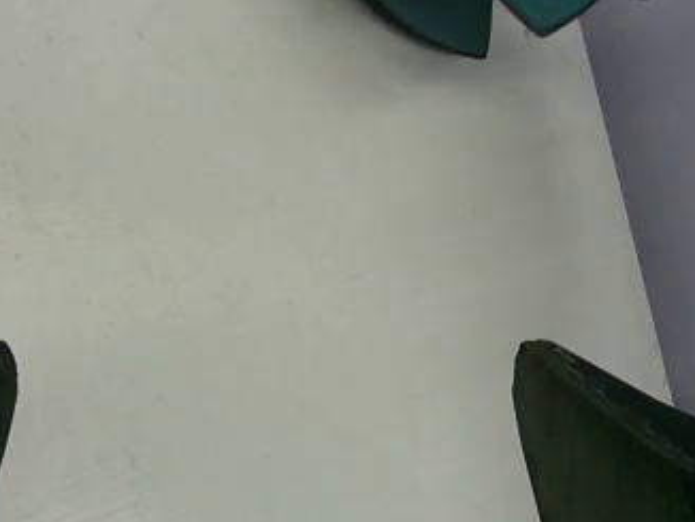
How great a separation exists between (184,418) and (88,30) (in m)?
0.217

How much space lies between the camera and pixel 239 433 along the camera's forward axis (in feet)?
1.550

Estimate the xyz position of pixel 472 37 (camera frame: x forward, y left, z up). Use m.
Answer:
(0.659, -0.097, 0.175)

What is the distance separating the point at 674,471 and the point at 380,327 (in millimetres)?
478

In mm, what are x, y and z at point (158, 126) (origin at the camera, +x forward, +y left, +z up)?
(466, 107, 76)

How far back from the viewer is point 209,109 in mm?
494

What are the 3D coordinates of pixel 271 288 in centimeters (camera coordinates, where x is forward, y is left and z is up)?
(50.6, 4.7, -1.7)

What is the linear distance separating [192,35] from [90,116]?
0.302ft

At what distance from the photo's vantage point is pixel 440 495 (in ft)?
1.913

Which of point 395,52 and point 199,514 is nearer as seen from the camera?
point 199,514

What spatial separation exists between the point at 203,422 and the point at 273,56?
9.37 inches

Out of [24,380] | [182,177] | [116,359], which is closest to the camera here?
[24,380]

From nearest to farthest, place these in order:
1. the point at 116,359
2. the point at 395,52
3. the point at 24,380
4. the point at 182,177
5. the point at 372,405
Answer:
the point at 24,380, the point at 116,359, the point at 182,177, the point at 372,405, the point at 395,52

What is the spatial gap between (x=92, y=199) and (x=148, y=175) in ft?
0.124

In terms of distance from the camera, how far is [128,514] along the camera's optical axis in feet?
1.366

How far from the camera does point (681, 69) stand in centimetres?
82.4

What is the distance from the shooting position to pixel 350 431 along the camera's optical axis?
1.745 feet

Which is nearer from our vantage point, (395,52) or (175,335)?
(175,335)

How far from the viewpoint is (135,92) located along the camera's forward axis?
1.505 feet

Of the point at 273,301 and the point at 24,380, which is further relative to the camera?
the point at 273,301

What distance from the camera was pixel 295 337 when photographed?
0.512 metres

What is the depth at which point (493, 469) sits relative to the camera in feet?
2.060

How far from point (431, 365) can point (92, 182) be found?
0.916 ft
